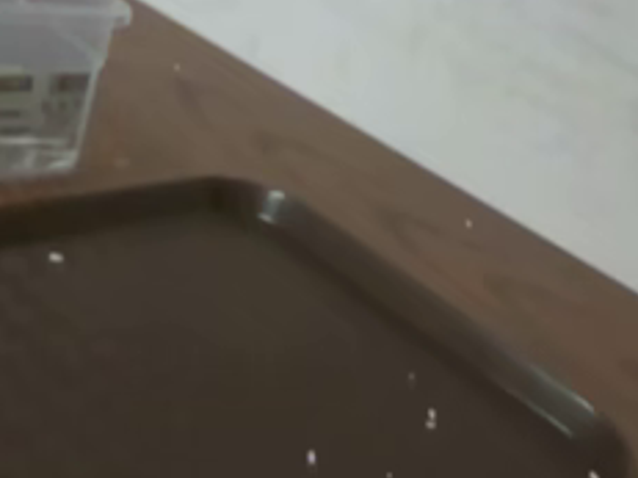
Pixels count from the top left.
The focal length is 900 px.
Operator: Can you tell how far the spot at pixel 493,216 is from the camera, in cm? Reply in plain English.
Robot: The spot at pixel 493,216 sits 65 cm from the camera.
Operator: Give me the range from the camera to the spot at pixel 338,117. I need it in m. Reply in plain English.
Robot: Looking through the camera, the spot at pixel 338,117 is about 0.74 m away.
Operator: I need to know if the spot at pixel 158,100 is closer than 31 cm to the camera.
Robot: no
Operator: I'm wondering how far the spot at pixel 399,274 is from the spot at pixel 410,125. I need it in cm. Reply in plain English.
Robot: Taking depth into account, the spot at pixel 410,125 and the spot at pixel 399,274 are 23 cm apart.
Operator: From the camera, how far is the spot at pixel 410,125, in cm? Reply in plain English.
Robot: The z-distance from the camera to the spot at pixel 410,125 is 70 cm.
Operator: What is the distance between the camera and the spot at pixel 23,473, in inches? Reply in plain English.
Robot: The distance from the camera to the spot at pixel 23,473 is 13 in.
